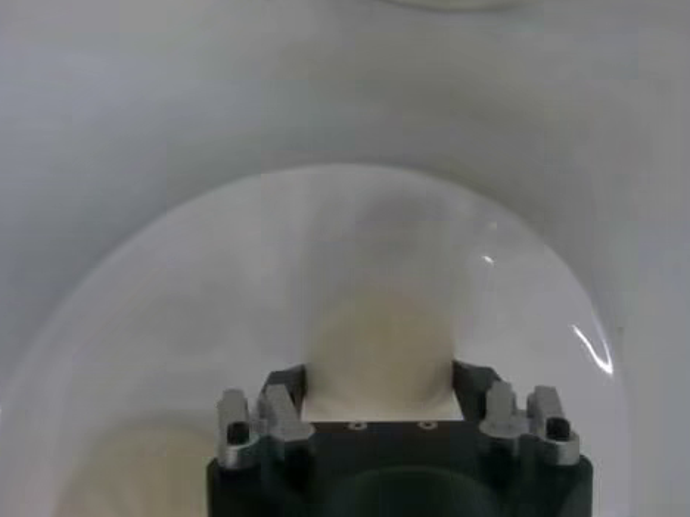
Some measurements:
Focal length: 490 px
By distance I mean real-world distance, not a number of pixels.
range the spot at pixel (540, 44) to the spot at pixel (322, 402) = 0.223 m.
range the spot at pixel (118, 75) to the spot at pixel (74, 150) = 0.039 m.
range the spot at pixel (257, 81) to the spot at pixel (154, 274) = 0.102 m.
